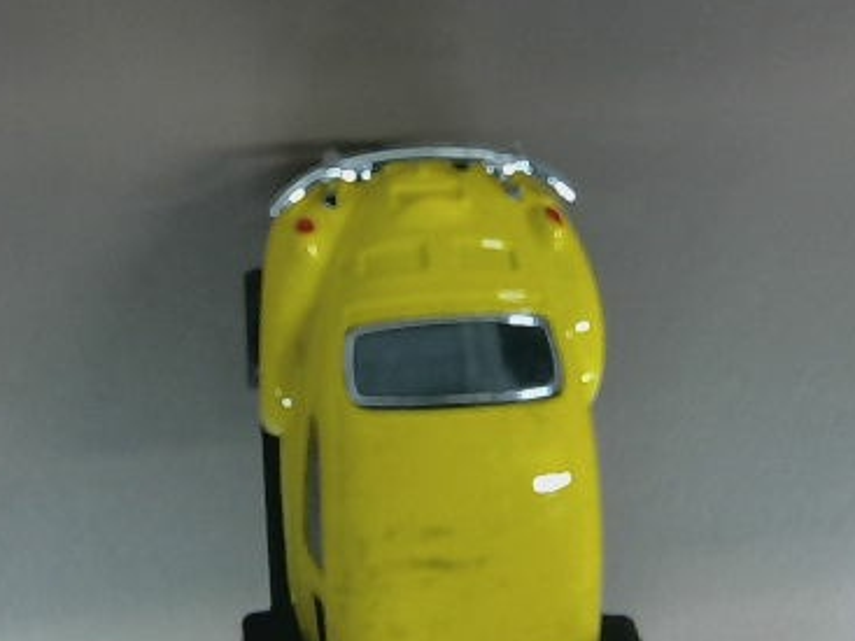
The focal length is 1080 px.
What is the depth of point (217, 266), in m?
0.176
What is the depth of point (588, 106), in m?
0.170
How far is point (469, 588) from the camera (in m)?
0.130
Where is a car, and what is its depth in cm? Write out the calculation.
Location: (429, 318)
Edges: (275, 497), (599, 494)
Span in pixels = √((599 − 275)² + (497 − 494)²) = 324 px
Physical span ≈ 4.1 cm
Depth = focal length × physical span ÷ span in pixels = 1080 × 4.1 ÷ 324 = 13.7 cm
